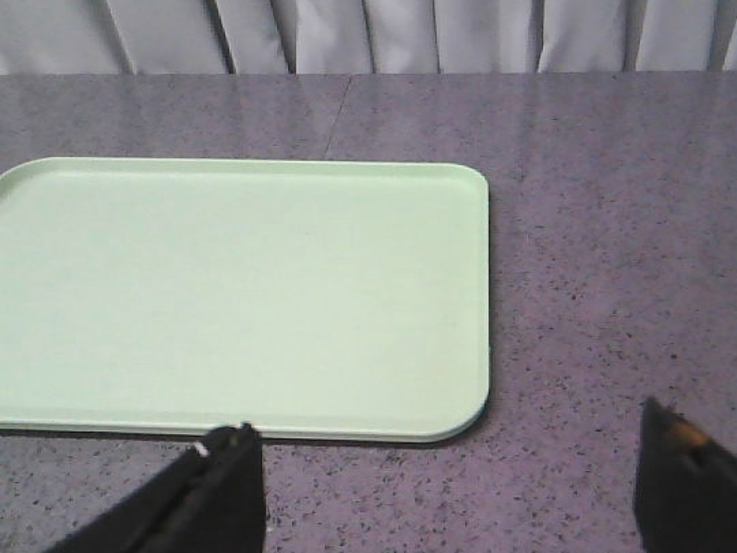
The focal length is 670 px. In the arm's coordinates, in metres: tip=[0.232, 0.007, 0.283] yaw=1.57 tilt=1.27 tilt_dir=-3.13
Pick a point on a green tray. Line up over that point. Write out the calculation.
Green tray: at (244, 286)
Going straight down, the gripper lands: below the picture
Offset right in the picture ~ -0.133 m
Offset up in the picture ~ 0.267 m
Picture right, in the arm's axes = (cos(yaw), sin(yaw)) = (cos(1.57), sin(1.57)) = (0.001, 1.000)
Picture up, in the arm's axes = (-sin(yaw), cos(yaw)) = (-1.000, 0.001)
Move = offset right * picture right + offset up * picture up = -0.133 * (0.001, 1.000) + 0.267 * (-1.000, 0.001) = (-0.267, -0.133) m
Target = tip + move = (0.232, 0.007) + (-0.267, -0.133) = (-0.035, -0.126) m
Length of the move = sqrt((-0.267)**2 + (-0.133)**2) = 0.298 m
Lined up to begin with (within 0.02 m)? 0.298 >= 0.02, so no
